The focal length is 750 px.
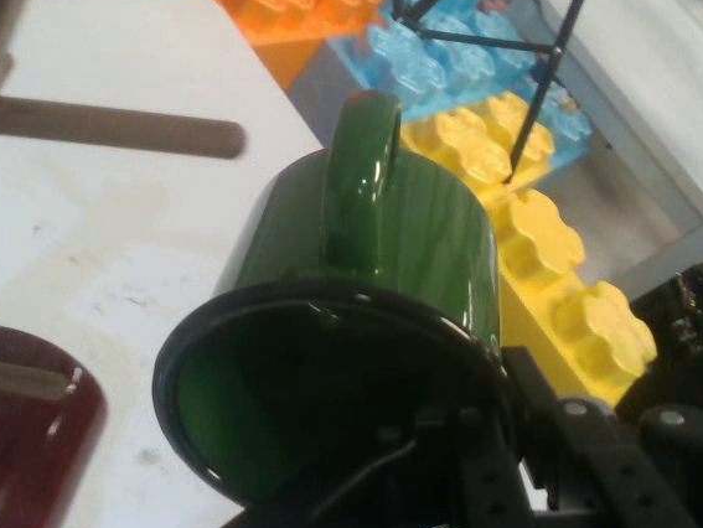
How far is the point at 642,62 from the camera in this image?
1.43m

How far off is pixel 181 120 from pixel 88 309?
7.67 inches

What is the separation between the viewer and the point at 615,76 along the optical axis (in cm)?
130.7

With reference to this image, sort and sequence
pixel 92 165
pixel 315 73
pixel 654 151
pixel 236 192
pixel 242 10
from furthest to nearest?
pixel 654 151, pixel 315 73, pixel 242 10, pixel 236 192, pixel 92 165

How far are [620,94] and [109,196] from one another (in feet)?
3.34

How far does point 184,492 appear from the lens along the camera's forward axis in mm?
439

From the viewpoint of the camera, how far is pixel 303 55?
97.0cm

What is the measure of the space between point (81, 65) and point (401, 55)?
1.671 ft

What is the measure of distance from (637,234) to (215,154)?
2054 mm

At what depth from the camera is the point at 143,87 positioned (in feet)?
1.96

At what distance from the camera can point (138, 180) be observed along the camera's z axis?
0.54 metres

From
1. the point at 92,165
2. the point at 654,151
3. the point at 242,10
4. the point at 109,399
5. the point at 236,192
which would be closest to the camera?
the point at 109,399

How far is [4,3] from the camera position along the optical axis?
149 mm

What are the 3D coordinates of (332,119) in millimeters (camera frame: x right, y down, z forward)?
(-25, -194, 1008)

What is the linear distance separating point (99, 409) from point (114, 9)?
414 mm

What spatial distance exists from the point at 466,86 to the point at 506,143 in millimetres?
108

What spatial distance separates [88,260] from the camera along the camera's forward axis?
48.6 centimetres

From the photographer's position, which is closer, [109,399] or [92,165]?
[109,399]

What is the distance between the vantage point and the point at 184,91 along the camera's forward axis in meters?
0.62

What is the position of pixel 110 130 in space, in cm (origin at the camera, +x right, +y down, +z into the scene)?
(-17.5, -9.7, 55.2)

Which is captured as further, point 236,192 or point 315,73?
point 315,73

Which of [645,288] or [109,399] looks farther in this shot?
[645,288]

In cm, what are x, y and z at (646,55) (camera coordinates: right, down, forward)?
(57.2, -40.6, 146.3)
